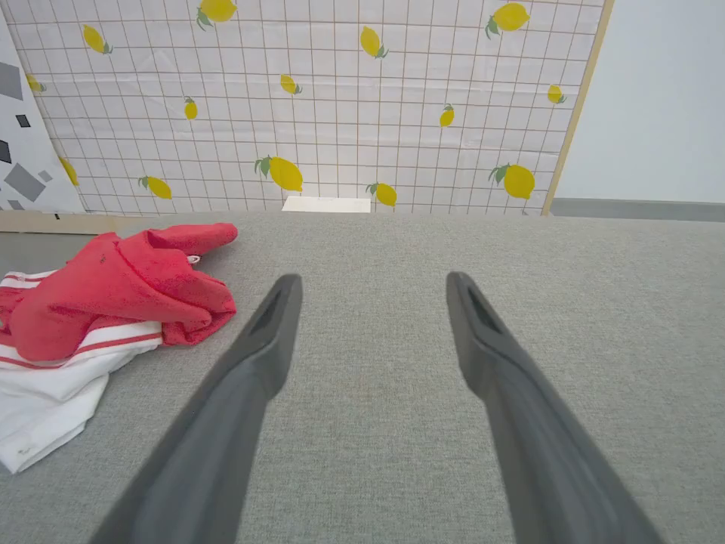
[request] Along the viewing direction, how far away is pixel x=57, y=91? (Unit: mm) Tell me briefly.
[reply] That's 794 millimeters.
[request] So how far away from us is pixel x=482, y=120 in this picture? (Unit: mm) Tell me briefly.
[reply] Somewhere near 824 millimeters.
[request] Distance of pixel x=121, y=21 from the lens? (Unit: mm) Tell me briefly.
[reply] Maybe 712 millimeters.
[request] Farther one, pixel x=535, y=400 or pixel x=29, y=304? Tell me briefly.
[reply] Pixel x=29, y=304 is further away.
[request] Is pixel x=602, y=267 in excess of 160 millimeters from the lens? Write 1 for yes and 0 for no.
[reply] 1
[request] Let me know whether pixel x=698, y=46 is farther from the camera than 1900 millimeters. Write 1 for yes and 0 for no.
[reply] 0
